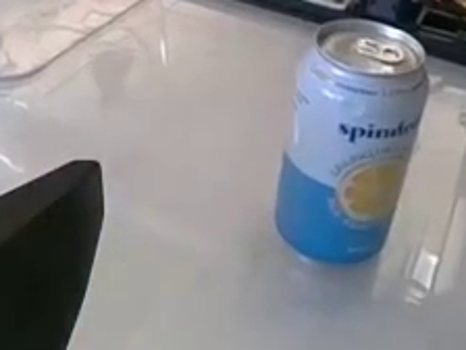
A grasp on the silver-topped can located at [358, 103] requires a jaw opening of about 59mm.
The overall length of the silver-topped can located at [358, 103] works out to 128mm.
